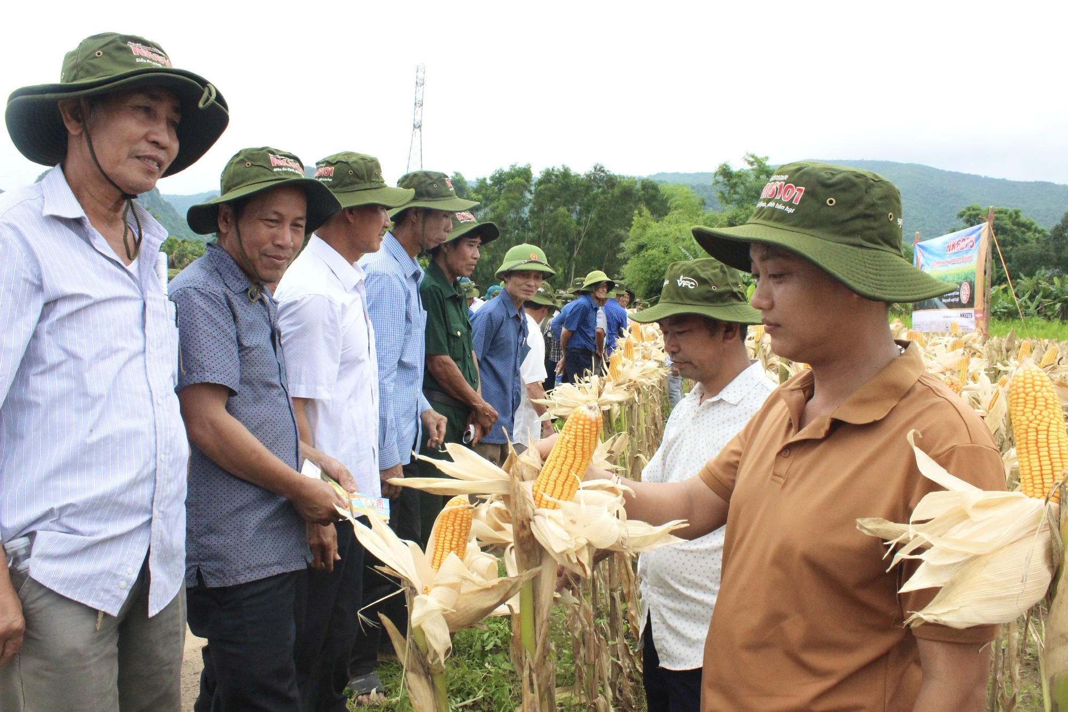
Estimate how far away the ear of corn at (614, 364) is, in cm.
544.9
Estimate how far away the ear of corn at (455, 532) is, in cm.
156.9
